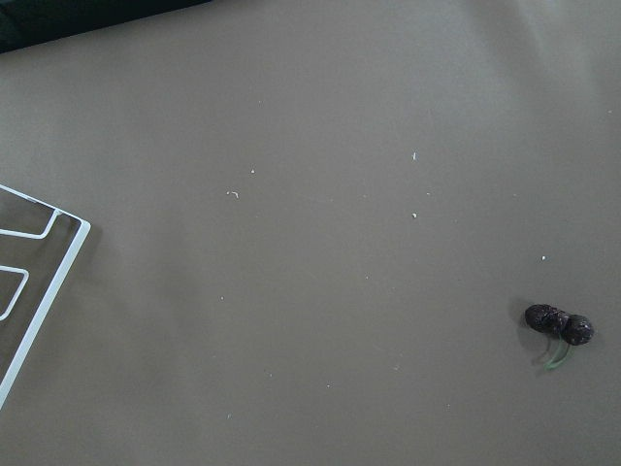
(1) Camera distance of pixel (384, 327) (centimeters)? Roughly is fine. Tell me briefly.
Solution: Pixel (384, 327) appears at a camera distance of 38cm.
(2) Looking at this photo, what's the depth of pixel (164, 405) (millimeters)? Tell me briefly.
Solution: Pixel (164, 405) lies at roughly 365mm from the camera.
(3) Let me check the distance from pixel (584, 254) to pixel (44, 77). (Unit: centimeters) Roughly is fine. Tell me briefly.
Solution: The 3D distance between pixel (584, 254) and pixel (44, 77) comes to 51cm.
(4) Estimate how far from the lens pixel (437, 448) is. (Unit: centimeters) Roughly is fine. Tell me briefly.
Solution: In camera coordinates, pixel (437, 448) has a depth of 36cm.
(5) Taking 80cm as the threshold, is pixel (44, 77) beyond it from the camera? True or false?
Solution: False.
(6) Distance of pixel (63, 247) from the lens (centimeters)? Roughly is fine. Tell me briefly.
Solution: From where the picture was taken, pixel (63, 247) is about 38cm away.
